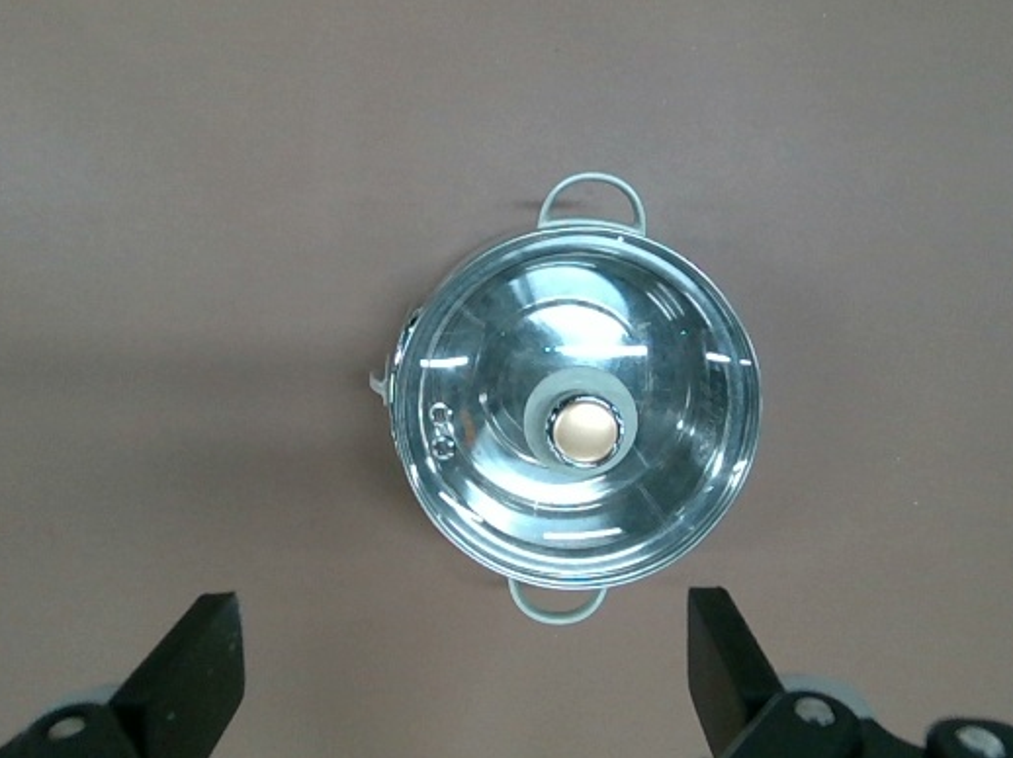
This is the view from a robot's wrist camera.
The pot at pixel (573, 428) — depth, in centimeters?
44.8cm
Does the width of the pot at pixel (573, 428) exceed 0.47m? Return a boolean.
false
